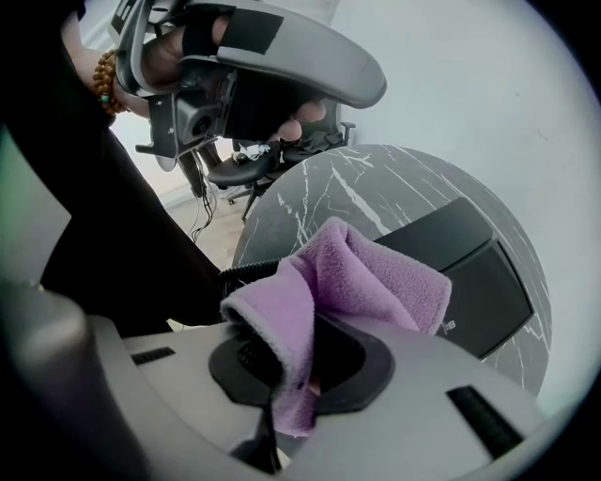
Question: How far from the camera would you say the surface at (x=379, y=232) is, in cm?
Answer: 19.6

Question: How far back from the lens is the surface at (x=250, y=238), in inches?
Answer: 8.2

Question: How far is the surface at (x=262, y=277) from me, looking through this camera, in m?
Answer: 0.167

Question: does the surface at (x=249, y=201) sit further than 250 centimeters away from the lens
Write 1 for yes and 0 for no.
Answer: 0

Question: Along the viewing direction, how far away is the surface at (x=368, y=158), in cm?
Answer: 34.0

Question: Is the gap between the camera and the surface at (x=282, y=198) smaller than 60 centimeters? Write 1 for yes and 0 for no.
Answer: 1

